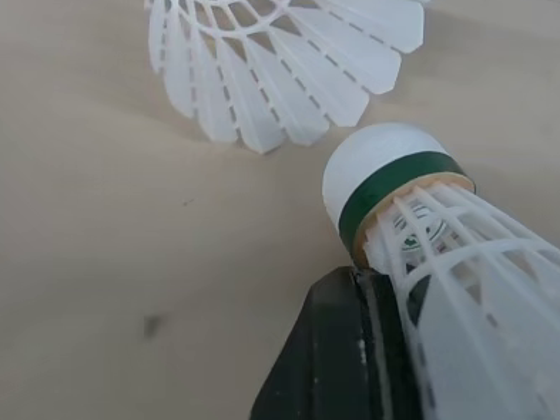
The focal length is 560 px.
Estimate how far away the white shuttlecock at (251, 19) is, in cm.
12.5
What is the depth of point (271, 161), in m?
0.111
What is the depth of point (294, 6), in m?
0.129
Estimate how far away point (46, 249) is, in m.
0.094
